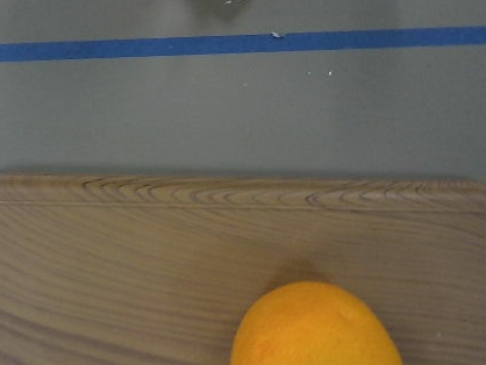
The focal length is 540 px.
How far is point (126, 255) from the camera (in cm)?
27.7
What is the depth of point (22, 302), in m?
0.28
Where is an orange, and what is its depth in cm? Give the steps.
Pixel: (307, 335)
Edges: (236, 334), (388, 334)
Size in the image = 388 - 236 = 152 px
Real size ≈ 6.7 cm
Depth = focal length × real size / size in the image = 540 × 6.7 / 152 = 23.8 cm
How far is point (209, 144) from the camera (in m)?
0.29
